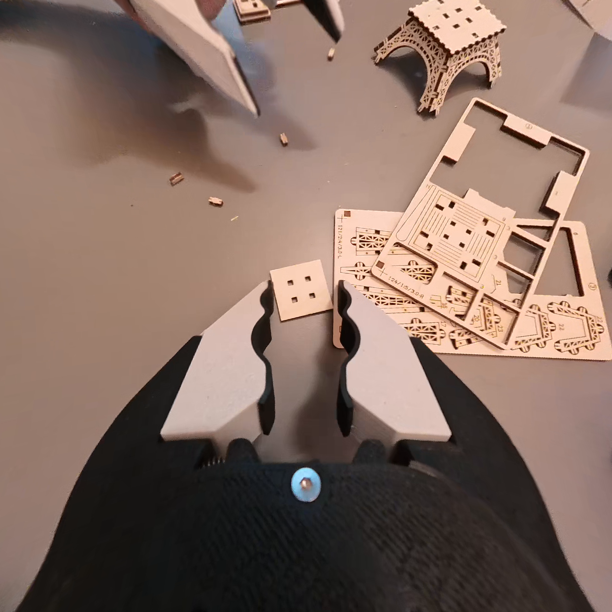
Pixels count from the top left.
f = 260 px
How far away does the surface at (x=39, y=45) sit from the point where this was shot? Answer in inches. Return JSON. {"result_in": 7.6}
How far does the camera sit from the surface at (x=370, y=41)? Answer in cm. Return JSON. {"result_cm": 20.5}
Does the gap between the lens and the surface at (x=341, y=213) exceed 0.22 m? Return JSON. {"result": false}
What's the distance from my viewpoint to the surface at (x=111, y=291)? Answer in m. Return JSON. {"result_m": 0.154}
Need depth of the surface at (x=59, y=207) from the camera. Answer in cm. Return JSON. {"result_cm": 16.5}
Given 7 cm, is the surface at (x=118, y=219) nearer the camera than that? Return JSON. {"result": false}
